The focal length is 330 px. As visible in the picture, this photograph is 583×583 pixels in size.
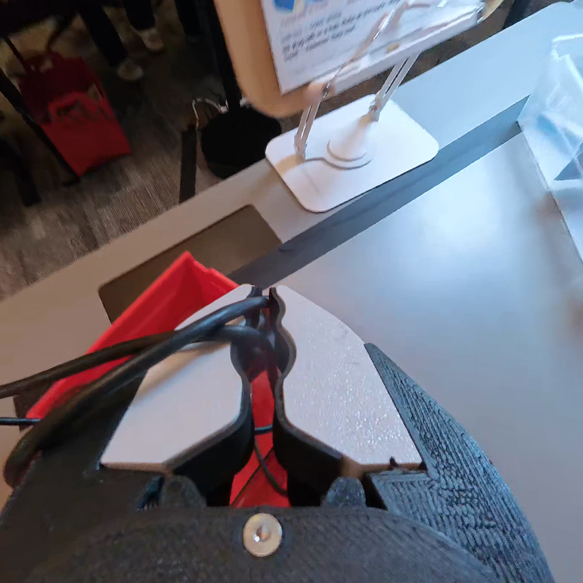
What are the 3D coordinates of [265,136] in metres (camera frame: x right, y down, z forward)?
(-0.128, -0.681, 1.477)

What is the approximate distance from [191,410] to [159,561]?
3.1 cm

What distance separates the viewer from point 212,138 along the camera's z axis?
1.505 m

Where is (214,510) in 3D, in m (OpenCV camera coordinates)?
(-0.013, 0.035, 0.049)

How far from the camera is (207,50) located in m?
1.898

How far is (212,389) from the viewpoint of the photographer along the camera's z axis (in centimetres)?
7.7

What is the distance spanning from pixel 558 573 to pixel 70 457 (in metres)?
0.422

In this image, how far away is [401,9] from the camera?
352 mm

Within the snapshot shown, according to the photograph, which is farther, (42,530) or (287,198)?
(287,198)

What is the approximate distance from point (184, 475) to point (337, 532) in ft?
0.100

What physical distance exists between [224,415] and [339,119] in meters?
0.578

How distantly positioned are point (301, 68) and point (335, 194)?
0.182 meters

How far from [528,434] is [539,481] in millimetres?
42

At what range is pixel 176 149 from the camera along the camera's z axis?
159.3cm

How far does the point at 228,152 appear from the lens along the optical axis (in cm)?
147.6

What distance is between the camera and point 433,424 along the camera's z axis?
0.073 meters

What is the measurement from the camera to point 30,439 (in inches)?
2.43

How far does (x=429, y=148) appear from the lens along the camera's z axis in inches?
20.48

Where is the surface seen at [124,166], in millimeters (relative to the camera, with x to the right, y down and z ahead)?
(-827, -611, 1564)
